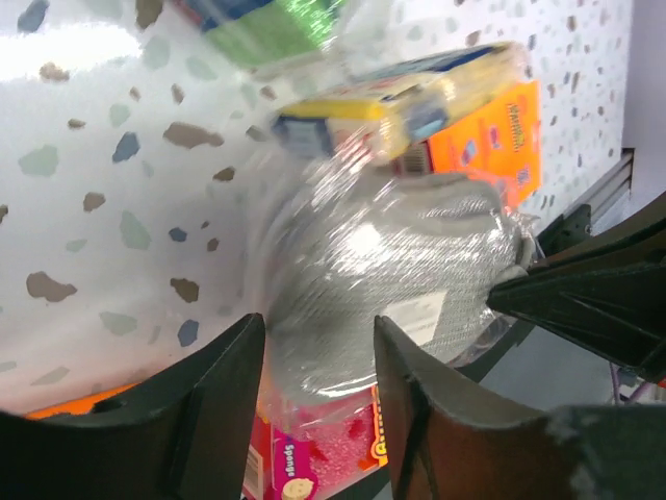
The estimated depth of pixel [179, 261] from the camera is 22 centimeters.
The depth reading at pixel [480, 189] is 21 centimeters.
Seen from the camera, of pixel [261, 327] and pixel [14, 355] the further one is pixel [14, 355].
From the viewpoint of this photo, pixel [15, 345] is 18 centimeters away.
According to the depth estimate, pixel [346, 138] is 20 centimeters from the camera.
